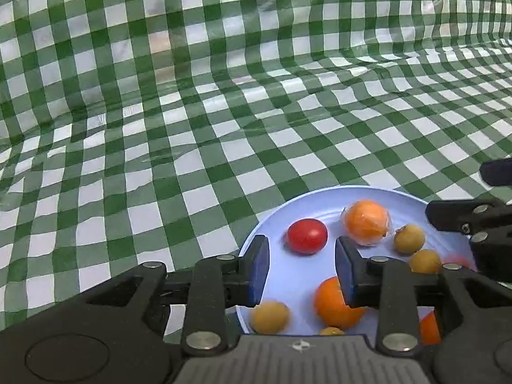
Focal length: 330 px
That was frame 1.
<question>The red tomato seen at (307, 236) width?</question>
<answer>37 mm</answer>
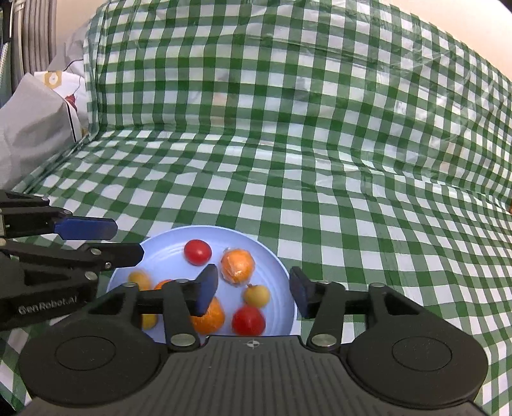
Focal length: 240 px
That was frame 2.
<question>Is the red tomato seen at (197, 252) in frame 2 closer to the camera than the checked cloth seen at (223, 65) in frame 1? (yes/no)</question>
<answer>yes</answer>
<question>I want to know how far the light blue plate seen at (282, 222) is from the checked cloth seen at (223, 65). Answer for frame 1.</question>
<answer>346 mm</answer>
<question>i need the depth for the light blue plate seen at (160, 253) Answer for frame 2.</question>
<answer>276 mm</answer>
